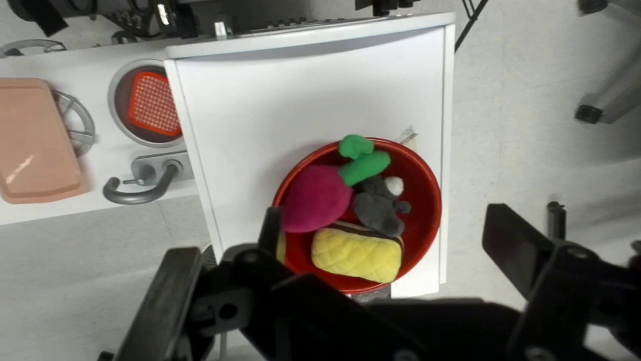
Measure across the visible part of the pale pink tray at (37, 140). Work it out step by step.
Physical size ≈ 22.5 cm
Edges: (43, 80), (43, 202)
Size in pixels = 202 − 80 = 122 px
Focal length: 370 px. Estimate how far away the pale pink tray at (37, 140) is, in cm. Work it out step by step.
Depth = focal length × physical size / size in pixels = 370 × 22.5 / 122 = 68.2 cm
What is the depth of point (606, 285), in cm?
10.8
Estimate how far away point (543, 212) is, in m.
1.495
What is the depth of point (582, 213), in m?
1.525
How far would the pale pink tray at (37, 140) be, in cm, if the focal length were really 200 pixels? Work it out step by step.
Depth = focal length × physical size / size in pixels = 200 × 22.5 / 122 = 36.9 cm
